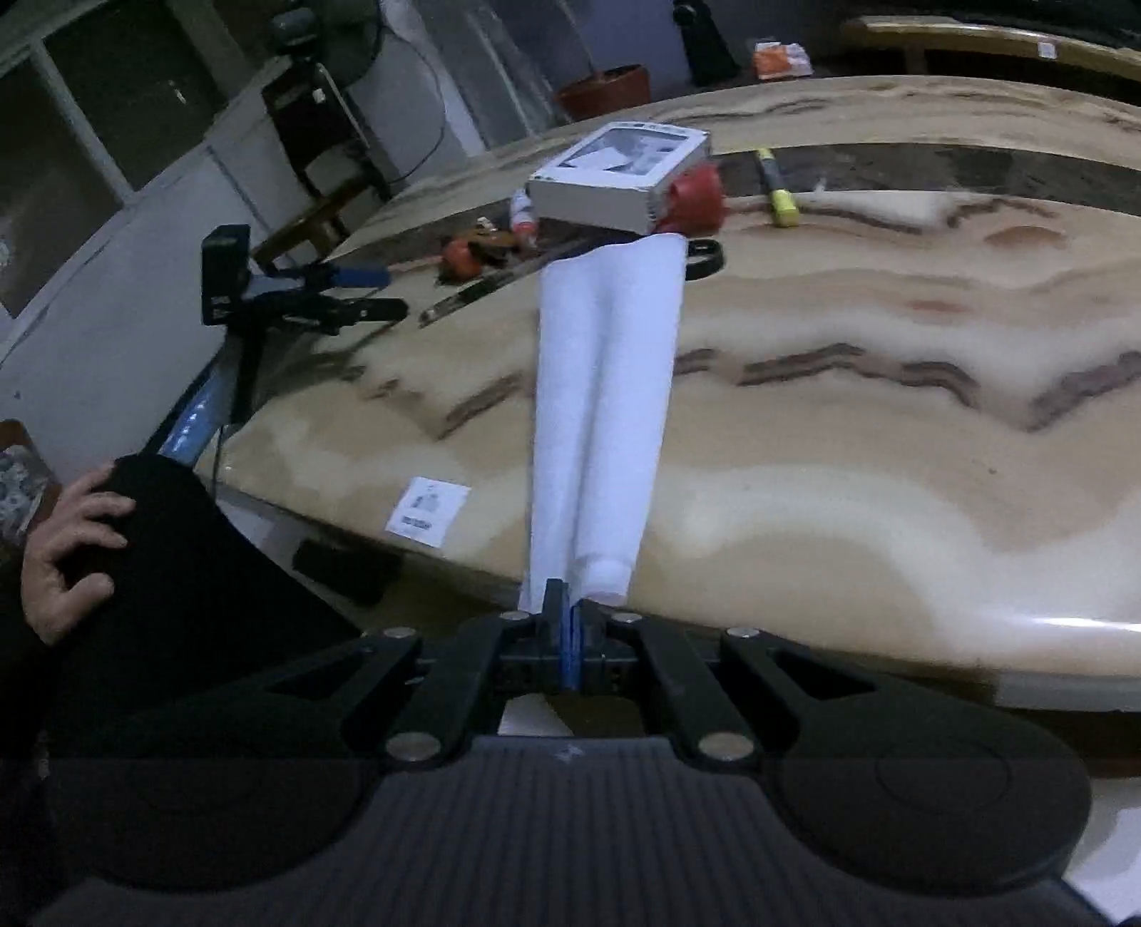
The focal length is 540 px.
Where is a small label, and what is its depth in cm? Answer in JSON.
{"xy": [428, 513], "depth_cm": 25.2}
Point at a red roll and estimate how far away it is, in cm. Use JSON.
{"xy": [695, 196], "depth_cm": 29.1}
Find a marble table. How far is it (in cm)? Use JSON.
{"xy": [891, 456], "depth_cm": 16.9}
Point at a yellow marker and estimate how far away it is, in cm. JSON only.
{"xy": [777, 189], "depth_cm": 30.2}
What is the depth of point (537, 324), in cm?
32.1
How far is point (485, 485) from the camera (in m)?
0.248
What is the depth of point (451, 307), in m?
0.384
